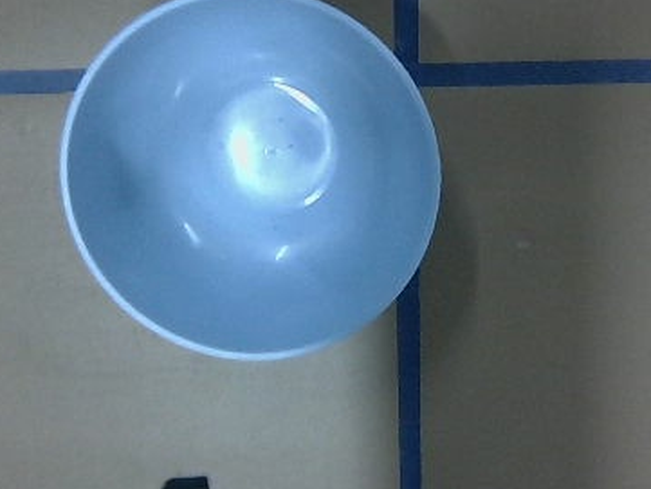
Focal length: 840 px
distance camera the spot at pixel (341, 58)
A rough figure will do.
13 inches
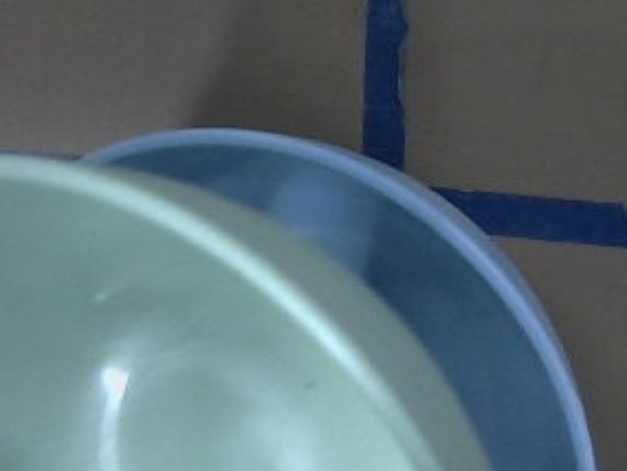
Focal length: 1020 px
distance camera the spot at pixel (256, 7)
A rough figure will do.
9 inches
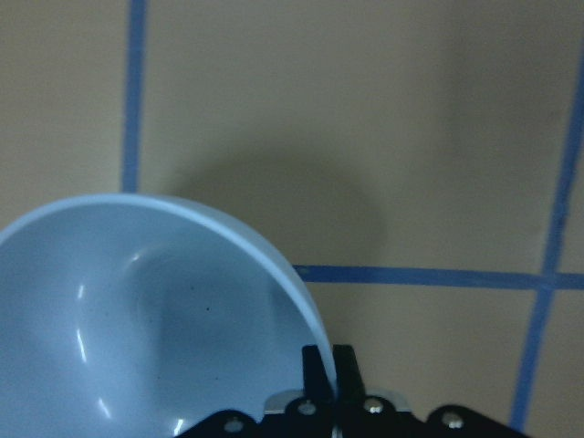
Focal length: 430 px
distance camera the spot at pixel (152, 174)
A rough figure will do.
9 inches
